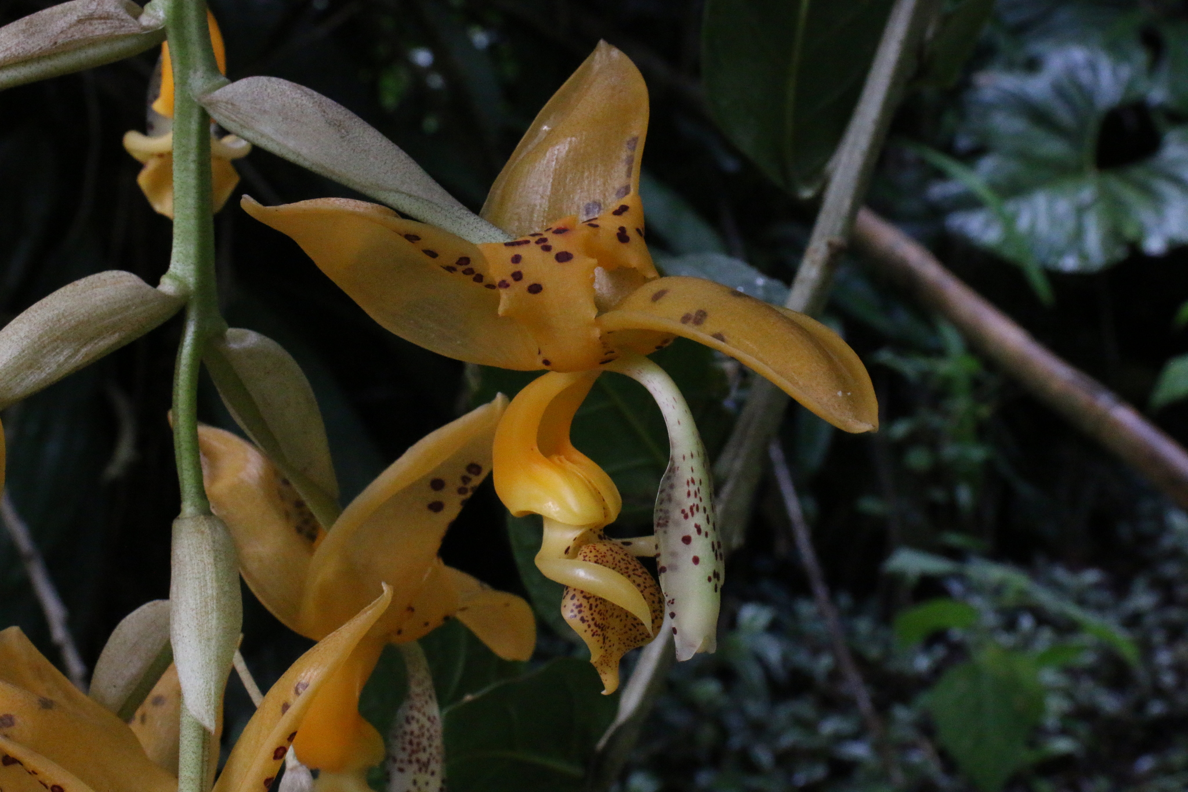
- depth reading for the yellow orange orchid flower at (x=580, y=336): 205 millimetres
- estimated depth of the yellow petal at (x=406, y=277): 207 millimetres
- point (x=570, y=379) observed depth: 211 millimetres
- the speckled flower part at (x=608, y=615) camera range: 207 millimetres
